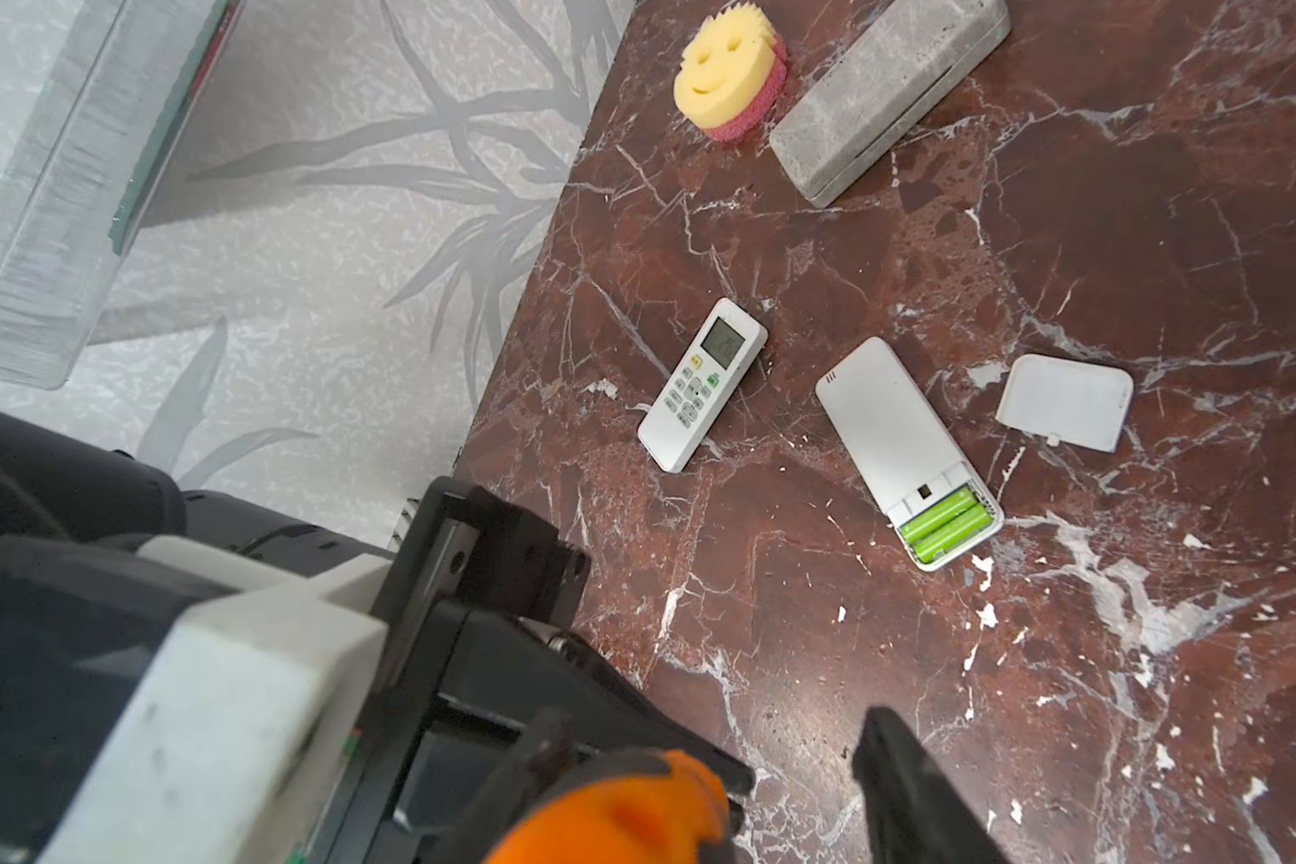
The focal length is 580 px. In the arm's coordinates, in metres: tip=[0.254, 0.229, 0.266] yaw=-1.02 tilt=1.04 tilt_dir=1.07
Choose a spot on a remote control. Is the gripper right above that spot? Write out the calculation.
Remote control: at (726, 345)
Going straight down, the gripper lands at: (1044, 675)
Offset right in the picture ≈ -0.174 m
Offset up in the picture ≈ 0.216 m
Picture right, in the arm's axes = (cos(yaw), sin(yaw)) = (cos(-1.02), sin(-1.02)) = (0.523, -0.852)
Picture up, in the arm's axes = (-sin(yaw), cos(yaw)) = (0.852, 0.523)
Move = offset right × picture right + offset up × picture up = -0.174 × (0.523, -0.852) + 0.216 × (0.852, 0.523) = (0.093, 0.261) m
Goal = tip + move = (0.254, 0.229) + (0.093, 0.261) = (0.347, 0.490) m
Length of the move = √(0.093² + 0.261²) = 0.277 m
Lined up (within 0.02 m)? 0.277 ≥ 0.02, so no
